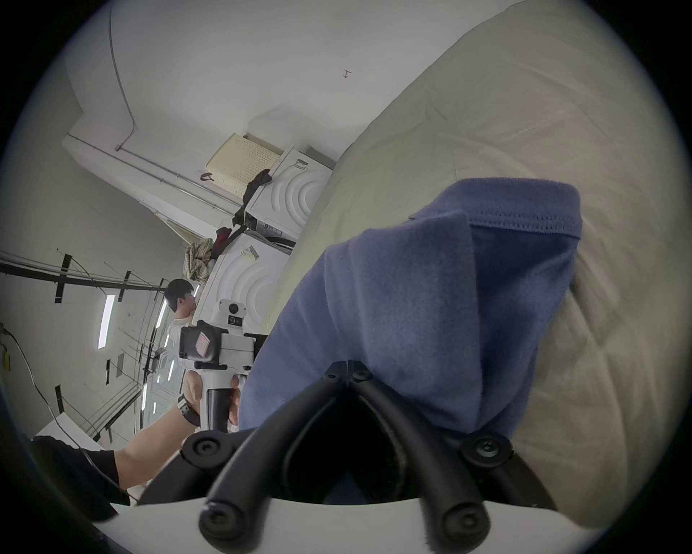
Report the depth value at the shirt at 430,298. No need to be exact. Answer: Approximately 69 millimeters
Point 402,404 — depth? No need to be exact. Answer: Approximately 66 millimeters
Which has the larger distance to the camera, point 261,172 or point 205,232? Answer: Point 205,232
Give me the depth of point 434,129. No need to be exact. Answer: Approximately 185 millimeters
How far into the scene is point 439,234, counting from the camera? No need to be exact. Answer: Approximately 67 millimeters
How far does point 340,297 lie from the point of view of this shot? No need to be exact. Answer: Approximately 100 millimeters
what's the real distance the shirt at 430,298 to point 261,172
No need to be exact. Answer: Approximately 1297 millimeters
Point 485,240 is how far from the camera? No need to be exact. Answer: Approximately 68 millimeters
